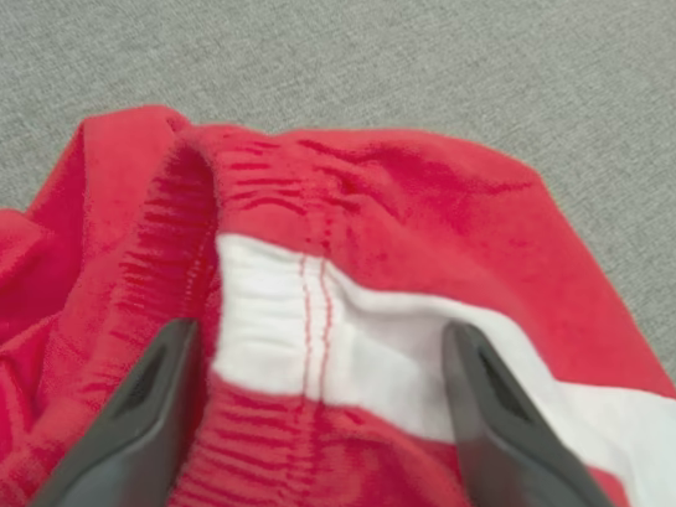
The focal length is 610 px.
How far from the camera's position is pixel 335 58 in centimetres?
22.4

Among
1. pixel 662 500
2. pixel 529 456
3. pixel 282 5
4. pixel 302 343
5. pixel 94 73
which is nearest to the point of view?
pixel 529 456

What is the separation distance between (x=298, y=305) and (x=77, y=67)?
0.141m

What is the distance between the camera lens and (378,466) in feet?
0.314

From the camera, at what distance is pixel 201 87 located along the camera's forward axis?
0.203 meters

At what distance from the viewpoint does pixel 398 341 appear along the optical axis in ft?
0.340

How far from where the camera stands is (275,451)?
0.298ft

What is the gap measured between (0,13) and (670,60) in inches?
10.59

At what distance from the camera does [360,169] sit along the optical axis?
11.6 cm

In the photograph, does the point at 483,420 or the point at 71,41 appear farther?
the point at 71,41

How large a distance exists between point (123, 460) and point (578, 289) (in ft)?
0.340

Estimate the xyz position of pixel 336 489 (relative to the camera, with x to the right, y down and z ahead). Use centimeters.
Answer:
(0.0, 3.8, 9.5)

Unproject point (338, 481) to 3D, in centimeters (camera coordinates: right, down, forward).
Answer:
(0.0, 3.7, 9.5)

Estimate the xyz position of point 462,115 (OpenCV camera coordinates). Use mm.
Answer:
(45, -49, 228)

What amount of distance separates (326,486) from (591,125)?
20.0cm

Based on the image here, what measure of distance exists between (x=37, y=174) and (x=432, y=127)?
0.131 meters

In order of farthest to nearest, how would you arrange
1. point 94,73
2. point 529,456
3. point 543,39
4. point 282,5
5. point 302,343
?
1. point 543,39
2. point 282,5
3. point 94,73
4. point 302,343
5. point 529,456

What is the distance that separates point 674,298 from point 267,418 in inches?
7.14

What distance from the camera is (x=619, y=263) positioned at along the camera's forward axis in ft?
0.714

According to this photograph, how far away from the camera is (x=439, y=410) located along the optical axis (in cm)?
10.1

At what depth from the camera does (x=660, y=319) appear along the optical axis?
8.36 inches

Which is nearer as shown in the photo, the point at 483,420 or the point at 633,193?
the point at 483,420

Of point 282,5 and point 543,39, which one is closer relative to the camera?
point 282,5
